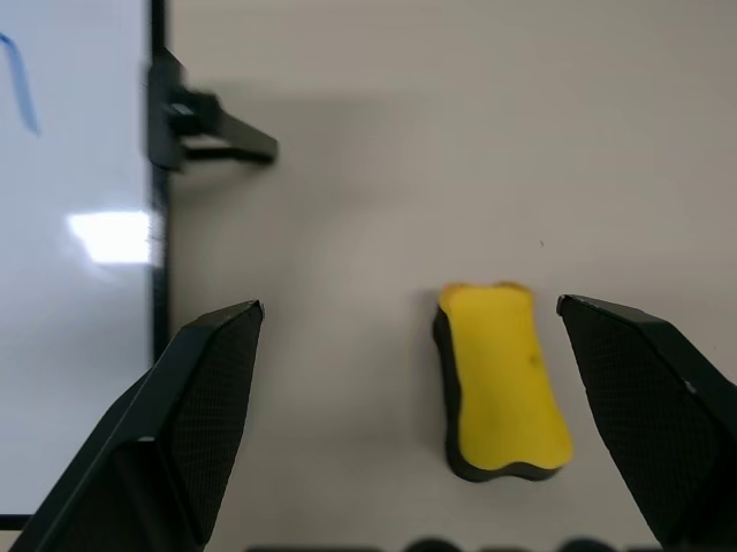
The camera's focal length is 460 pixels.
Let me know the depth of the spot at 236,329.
About 8.5 cm.
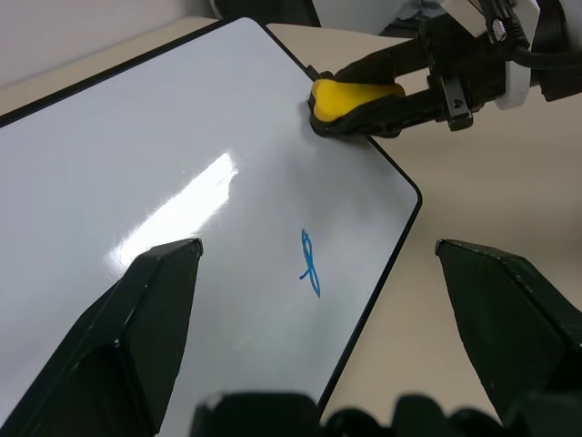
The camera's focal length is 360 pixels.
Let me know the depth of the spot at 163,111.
About 19.4 cm.
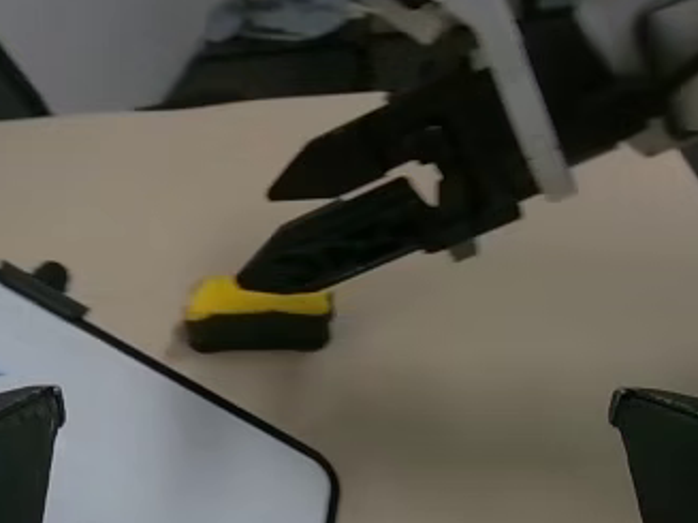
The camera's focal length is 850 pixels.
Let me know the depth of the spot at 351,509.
About 30.4 cm.
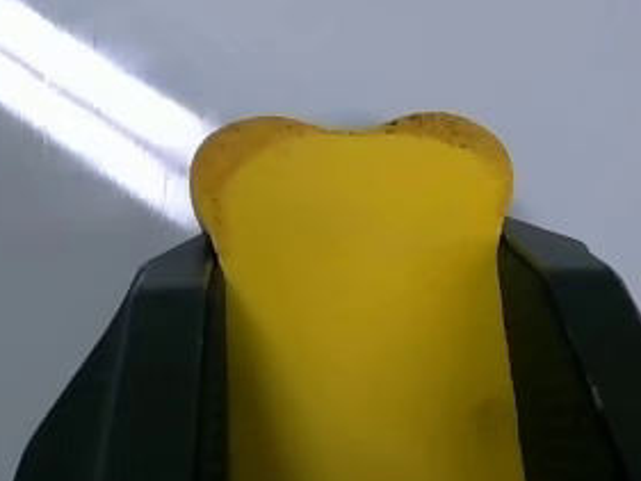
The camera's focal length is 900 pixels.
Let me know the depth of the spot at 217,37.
About 11.7 cm.
